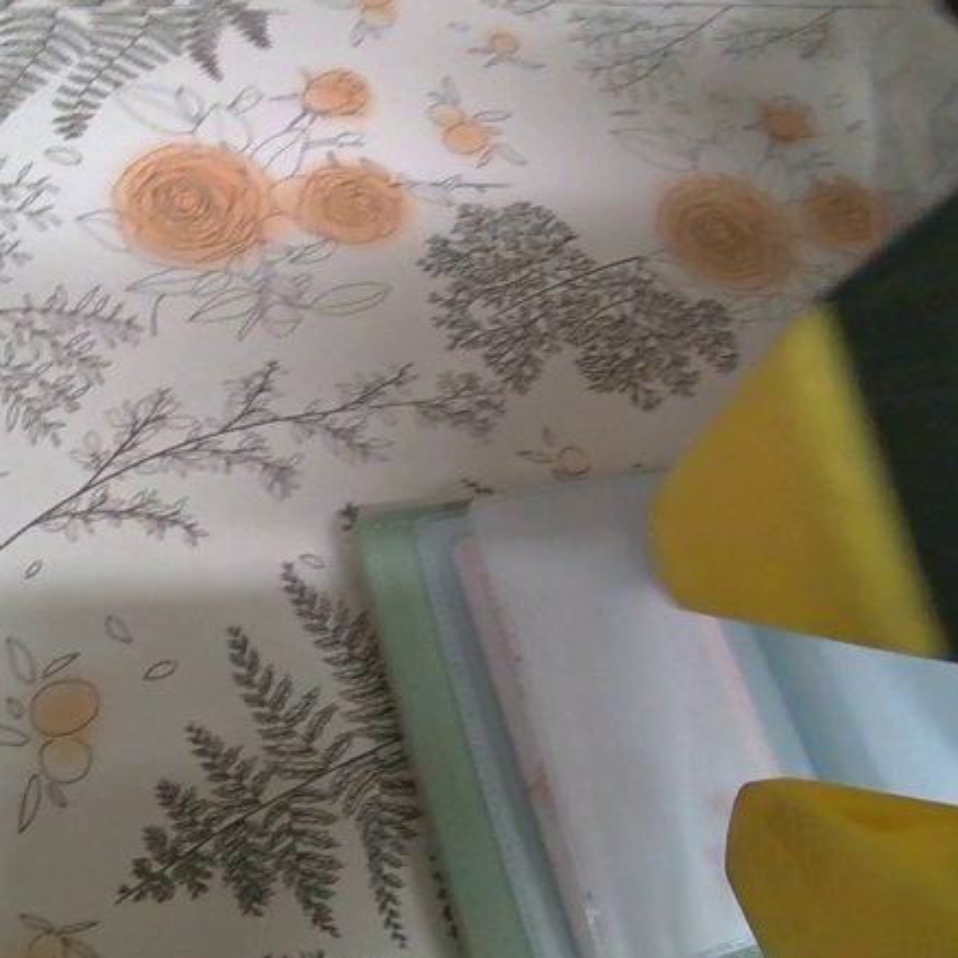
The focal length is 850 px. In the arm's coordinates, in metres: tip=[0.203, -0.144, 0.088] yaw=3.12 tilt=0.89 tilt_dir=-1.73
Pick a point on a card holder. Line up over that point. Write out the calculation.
Card holder: pixel (426, 721)
Going straight down, the gripper lands at: (308, 847)
Gap right in the picture ≈ 0.023 m
Gap up in the picture ≈ 0.022 m
Picture right, in the arm's axes = (cos(yaw), sin(yaw)) = (cos(3.12), sin(3.12)) = (-1.000, 0.022)
Picture up, in the arm's axes = (-sin(yaw), cos(yaw)) = (-0.022, -1.000)
Move = gap right × picture right + gap up × picture up = 0.023 × (-1.000, 0.022) + 0.022 × (-0.022, -1.000) = (-0.023, -0.021) m
Goal = tip + move = (0.203, -0.144) + (-0.023, -0.021) = (0.180, -0.165) m
Length of the move = √((-0.023)² + (-0.021)²) = 0.031 m
Lined up before the move (within 0.02 m)? 0.031 ≥ 0.02, so no
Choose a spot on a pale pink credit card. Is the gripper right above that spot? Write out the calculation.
Pale pink credit card: pixel (612, 677)
Going straight down, the gripper lands at: (308, 847)
Gap right in the picture ≈ 0.061 m
Gap up in the picture ≈ 0.031 m
Picture right, in the arm's axes = (cos(yaw), sin(yaw)) = (cos(3.12), sin(3.12)) = (-1.000, 0.022)
Picture up, in the arm's axes = (-sin(yaw), cos(yaw)) = (-0.022, -1.000)
Move = gap right × picture right + gap up × picture up = 0.061 × (-1.000, 0.022) + 0.031 × (-0.022, -1.000) = (-0.062, -0.030) m
Goal = tip + move = (0.203, -0.144) + (-0.062, -0.030) = (0.141, -0.174) m
Length of the move = √((-0.062)² + (-0.030)²) = 0.069 m
Lined up (within 0.02 m)? 0.069 ≥ 0.02, so no
